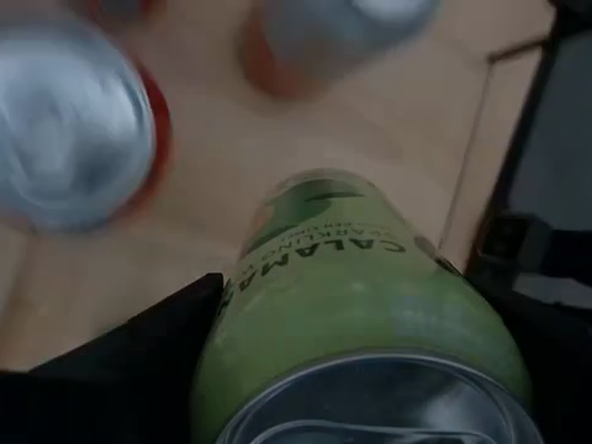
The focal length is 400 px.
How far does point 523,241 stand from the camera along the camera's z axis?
1.050 ft

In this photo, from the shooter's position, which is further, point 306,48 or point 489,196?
point 489,196

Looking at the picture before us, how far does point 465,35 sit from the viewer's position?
0.344 meters

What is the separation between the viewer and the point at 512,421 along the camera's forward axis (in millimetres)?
69

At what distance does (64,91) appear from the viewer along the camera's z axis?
11.1 centimetres

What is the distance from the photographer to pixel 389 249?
0.082m

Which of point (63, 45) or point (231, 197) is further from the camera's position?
point (231, 197)

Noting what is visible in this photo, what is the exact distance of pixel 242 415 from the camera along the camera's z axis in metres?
0.066

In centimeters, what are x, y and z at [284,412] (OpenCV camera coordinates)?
(-0.2, 3.2, 6.7)

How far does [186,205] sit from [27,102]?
5.35 inches

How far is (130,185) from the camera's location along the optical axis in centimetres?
11.7

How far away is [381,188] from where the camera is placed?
0.930 ft

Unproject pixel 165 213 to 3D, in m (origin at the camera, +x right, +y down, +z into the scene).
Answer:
(-0.077, -0.005, 0.239)

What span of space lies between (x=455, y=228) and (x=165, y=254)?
0.245 metres

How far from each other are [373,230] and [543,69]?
0.385 metres

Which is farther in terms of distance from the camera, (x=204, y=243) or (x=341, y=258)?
(x=204, y=243)

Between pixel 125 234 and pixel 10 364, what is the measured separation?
12.0cm

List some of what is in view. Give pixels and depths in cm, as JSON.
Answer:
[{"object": "pale green can", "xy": [360, 307], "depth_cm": 6.8}]
